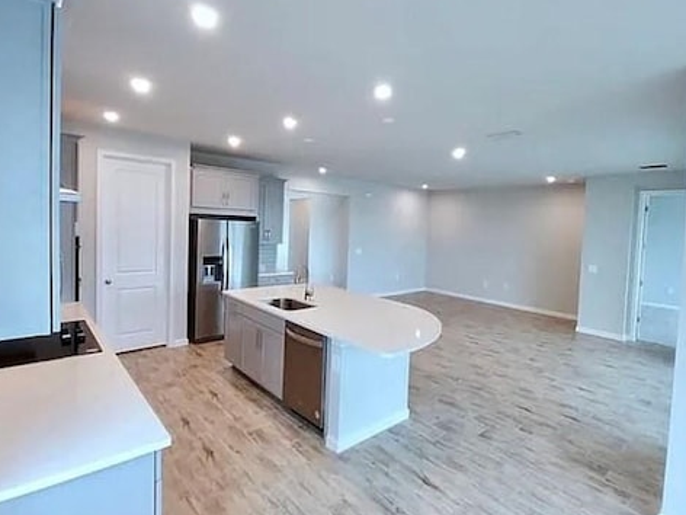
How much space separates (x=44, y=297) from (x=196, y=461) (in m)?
2.12

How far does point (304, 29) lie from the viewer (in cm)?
207

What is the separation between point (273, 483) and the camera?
272 cm

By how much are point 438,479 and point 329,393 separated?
91 cm

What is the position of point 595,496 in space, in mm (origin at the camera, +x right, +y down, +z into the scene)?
(1553, 1465, 2543)

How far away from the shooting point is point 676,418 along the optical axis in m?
2.17

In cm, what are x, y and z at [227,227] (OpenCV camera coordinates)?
(-145, -39, 565)

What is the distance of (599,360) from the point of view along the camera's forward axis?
5197 mm

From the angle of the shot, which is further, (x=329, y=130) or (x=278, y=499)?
(x=329, y=130)

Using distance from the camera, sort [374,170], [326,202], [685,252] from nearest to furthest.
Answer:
[685,252] < [374,170] < [326,202]

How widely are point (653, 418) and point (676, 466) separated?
5.62 feet

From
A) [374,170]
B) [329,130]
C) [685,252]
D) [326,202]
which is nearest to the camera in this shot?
[685,252]

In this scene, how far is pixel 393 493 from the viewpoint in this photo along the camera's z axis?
8.55 ft

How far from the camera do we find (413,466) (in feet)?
9.48

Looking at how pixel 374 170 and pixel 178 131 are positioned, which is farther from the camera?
pixel 374 170

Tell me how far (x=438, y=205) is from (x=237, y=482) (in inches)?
325

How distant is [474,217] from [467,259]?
952mm

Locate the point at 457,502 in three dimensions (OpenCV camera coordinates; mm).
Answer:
(678, 1431, 2512)

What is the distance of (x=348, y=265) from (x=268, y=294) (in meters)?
4.34

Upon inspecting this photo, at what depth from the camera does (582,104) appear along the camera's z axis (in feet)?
9.54

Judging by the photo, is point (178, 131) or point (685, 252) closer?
point (685, 252)

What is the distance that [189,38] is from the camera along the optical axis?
226cm

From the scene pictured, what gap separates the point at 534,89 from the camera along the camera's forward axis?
2.67 metres
